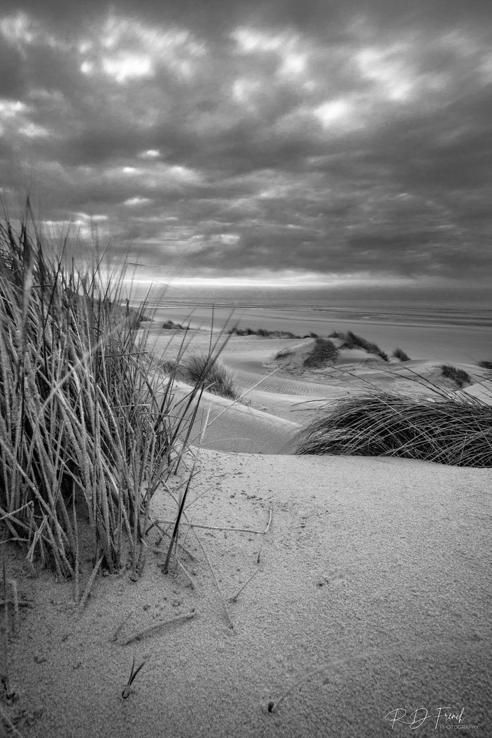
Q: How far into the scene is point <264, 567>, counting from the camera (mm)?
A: The distance from the camera to point <264, 567> is 1236 mm.
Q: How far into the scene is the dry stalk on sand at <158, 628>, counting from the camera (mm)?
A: The distance from the camera to the dry stalk on sand at <158, 628> is 1084 mm.
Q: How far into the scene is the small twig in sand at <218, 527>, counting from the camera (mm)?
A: The distance from the camera to the small twig in sand at <218, 527> is 1319 mm.
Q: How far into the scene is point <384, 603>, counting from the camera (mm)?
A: The distance from the camera to point <384, 603> is 1137 mm.
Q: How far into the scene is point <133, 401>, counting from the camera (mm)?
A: The distance from the camera to point <133, 401> is 1369 mm.
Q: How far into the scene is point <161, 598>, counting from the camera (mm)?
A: The distance from the camera to point <161, 598> is 1134 mm.
